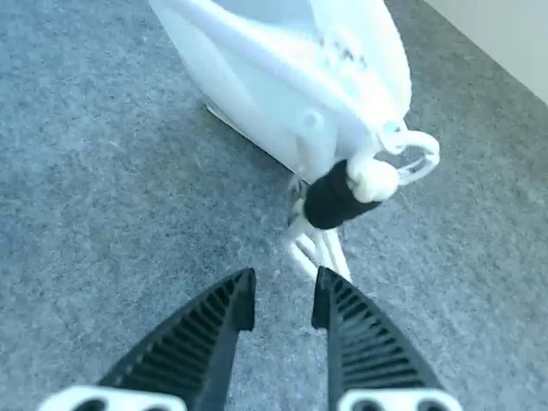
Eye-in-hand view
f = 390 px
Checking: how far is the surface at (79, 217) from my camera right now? 9.1 inches
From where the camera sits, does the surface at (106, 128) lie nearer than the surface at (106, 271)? no
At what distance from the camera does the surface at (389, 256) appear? 10.4 inches
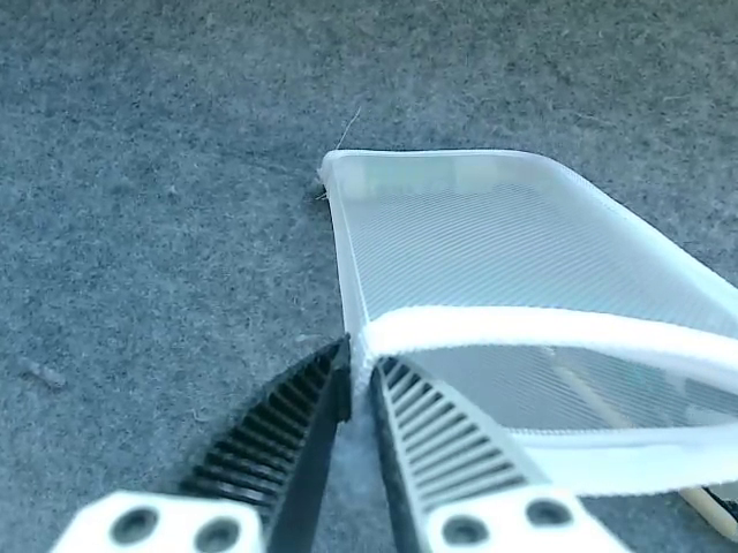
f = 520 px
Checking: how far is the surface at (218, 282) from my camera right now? 11.7 inches
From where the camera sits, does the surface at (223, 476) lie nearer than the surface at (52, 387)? yes
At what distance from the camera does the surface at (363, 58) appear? 12.6 inches
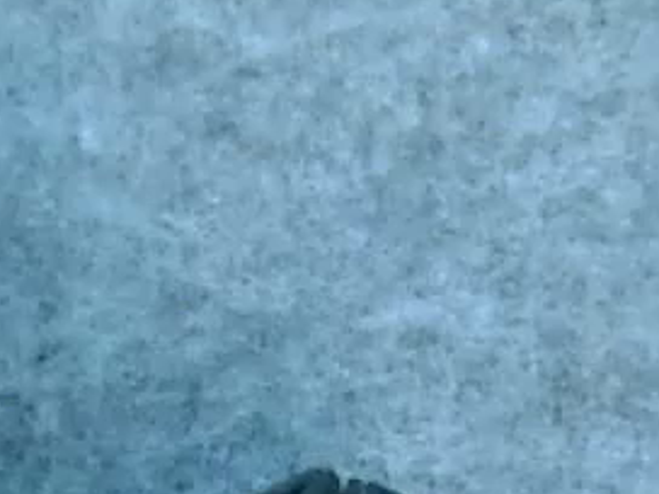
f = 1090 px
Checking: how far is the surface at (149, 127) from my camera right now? 5.9 inches
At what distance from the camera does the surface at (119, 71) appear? 6.0 inches
